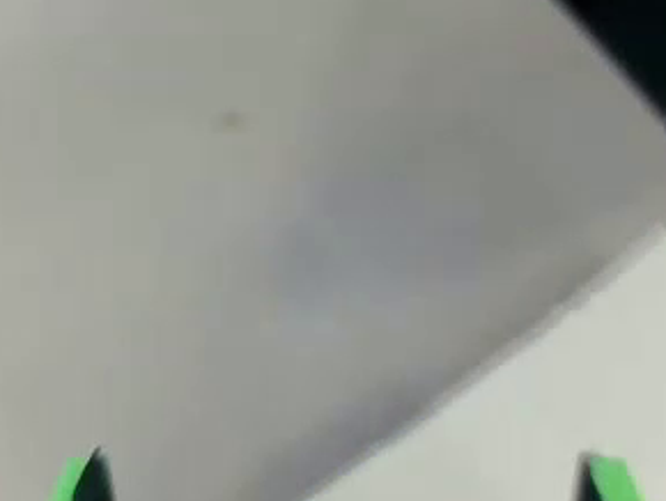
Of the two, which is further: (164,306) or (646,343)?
(164,306)

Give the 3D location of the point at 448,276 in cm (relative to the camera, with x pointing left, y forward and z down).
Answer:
(-7.0, 50.1, 1.6)

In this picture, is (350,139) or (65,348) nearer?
(65,348)

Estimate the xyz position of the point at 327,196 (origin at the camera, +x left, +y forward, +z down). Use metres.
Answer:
(0.003, 0.515, -0.033)

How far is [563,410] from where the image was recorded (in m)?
0.356

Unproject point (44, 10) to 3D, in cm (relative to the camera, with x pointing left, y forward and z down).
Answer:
(20.6, 55.7, -17.2)

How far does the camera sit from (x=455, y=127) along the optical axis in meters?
0.530

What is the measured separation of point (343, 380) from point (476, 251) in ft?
0.371

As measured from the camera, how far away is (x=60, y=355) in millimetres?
485

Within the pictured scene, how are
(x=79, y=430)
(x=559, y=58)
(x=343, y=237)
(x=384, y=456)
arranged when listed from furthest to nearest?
(x=559, y=58) → (x=343, y=237) → (x=79, y=430) → (x=384, y=456)

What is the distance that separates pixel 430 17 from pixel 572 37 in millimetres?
101

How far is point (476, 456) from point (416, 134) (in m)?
0.242

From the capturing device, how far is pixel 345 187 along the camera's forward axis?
517 millimetres

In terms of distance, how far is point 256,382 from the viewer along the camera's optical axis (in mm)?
481

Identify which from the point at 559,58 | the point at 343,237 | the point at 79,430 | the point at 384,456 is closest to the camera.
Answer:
the point at 384,456

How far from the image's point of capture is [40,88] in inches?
21.19

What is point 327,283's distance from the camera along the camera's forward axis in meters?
0.499

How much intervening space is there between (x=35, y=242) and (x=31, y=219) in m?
0.016

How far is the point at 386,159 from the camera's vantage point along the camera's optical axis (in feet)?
1.716

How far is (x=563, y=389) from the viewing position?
0.358 meters

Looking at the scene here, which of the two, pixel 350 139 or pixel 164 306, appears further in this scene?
pixel 350 139

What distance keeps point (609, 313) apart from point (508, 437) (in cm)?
7.4

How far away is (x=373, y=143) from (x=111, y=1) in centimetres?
21.4
